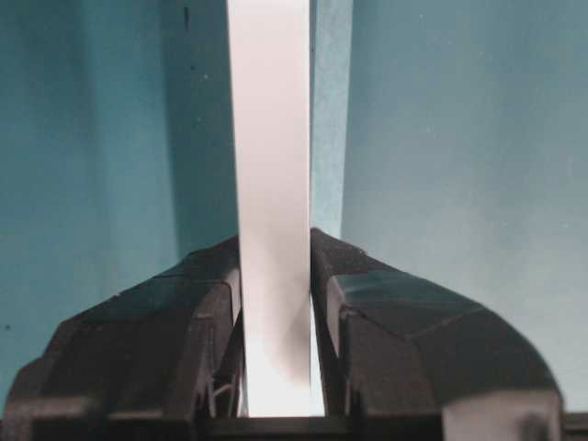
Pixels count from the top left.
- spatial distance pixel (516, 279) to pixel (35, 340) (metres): 0.198
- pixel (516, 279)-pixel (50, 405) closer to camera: pixel (50, 405)
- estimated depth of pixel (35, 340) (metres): 0.244
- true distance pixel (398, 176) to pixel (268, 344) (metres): 0.107
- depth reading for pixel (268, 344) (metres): 0.130
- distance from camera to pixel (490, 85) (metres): 0.204
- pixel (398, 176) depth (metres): 0.216
